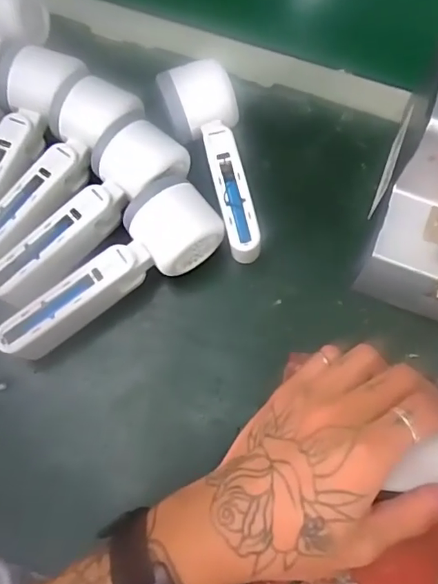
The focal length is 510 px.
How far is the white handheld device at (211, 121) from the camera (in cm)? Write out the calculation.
Opposite edges: (187, 63), (256, 259)
True size ≈ 16.2 cm
Size in the image = √((256 - 187)² + (259 - 63)²) = 208 px
Depth = focal length × true size / size in the image = 510 × 16.2 / 208 = 39.7 cm
